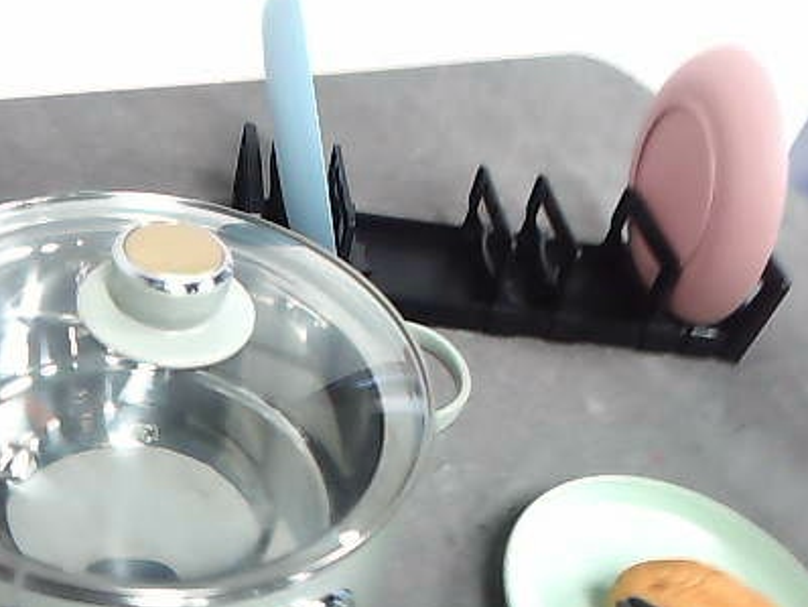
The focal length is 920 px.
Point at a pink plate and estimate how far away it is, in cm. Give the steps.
Position in the image: (707, 183)
Endpoints: (678, 319), (740, 48)
Size in the image = √((740 − 678)² + (319 − 48)²) = 278 px
Physical size ≈ 19.2 cm
Distance = focal length × physical size / size in the image = 920 × 19.2 / 278 = 63.5 cm
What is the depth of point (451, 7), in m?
1.014
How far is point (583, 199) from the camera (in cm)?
89.1
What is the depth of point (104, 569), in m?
0.438
